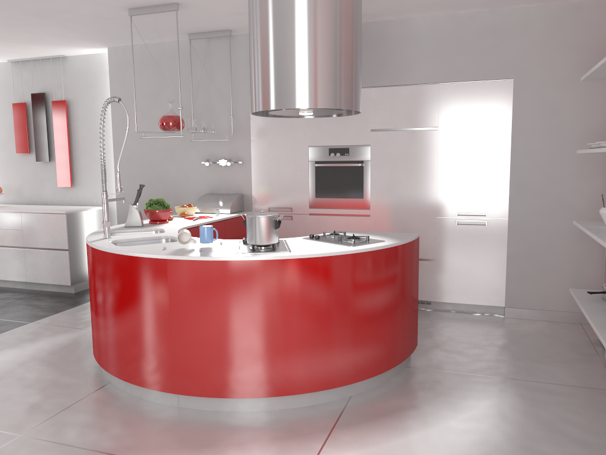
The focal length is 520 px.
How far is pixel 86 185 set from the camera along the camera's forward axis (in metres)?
6.17

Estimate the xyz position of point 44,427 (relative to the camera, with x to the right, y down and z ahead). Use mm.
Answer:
(-1362, 1053, 2768)

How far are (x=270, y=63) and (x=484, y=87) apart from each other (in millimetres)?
2393

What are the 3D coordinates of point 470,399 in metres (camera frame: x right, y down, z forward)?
(0.97, 0.99, 3.03)

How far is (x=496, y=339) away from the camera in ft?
13.3

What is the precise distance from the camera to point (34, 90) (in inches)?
246

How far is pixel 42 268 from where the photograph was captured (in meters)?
5.65

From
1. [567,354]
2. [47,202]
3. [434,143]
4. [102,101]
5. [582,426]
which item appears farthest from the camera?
[47,202]

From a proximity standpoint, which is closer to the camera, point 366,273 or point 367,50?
point 366,273

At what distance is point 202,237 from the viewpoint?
10.2 ft

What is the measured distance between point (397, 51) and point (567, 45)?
4.44ft

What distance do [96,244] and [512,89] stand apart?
3453 mm

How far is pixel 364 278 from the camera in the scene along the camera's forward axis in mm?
3008

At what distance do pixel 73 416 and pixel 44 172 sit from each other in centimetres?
429

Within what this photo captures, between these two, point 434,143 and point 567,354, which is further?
point 434,143

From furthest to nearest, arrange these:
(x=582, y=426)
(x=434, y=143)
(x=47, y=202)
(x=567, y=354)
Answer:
1. (x=47, y=202)
2. (x=434, y=143)
3. (x=567, y=354)
4. (x=582, y=426)

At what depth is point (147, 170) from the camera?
18.4ft

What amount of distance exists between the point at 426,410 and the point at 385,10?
124 inches

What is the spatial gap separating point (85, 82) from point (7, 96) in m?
1.19

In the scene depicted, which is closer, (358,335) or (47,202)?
(358,335)

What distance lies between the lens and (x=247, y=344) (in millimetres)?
2831

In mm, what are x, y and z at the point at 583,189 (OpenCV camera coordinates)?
(2291, -311, 4283)

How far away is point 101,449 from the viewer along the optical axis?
254cm
